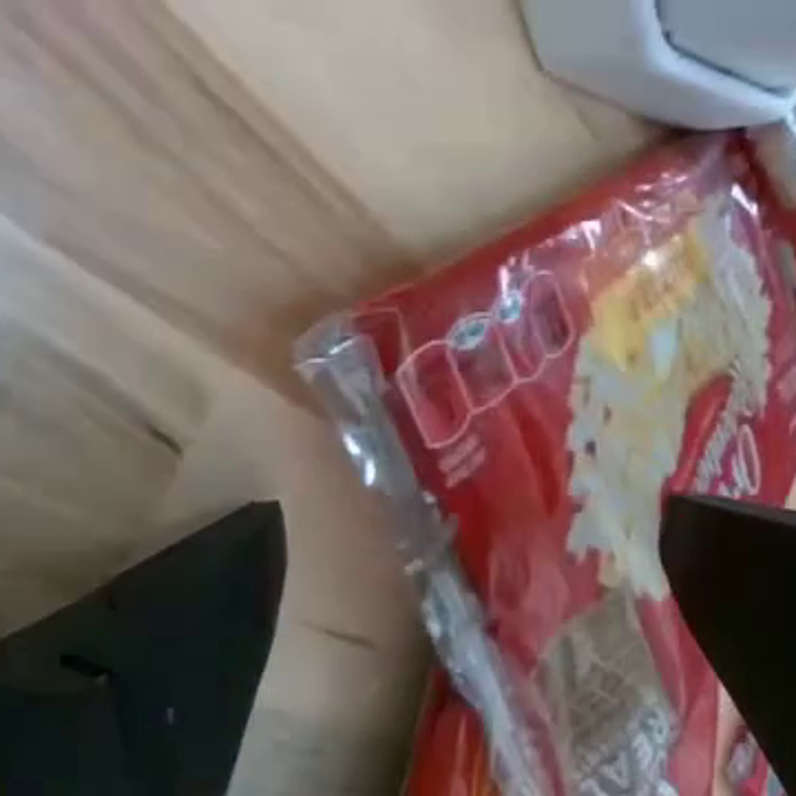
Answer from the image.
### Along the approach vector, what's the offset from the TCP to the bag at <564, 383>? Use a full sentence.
To be level with the bag at <564, 383>, the gripper must still advance 2.7 cm.

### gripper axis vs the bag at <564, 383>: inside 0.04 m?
Yes.

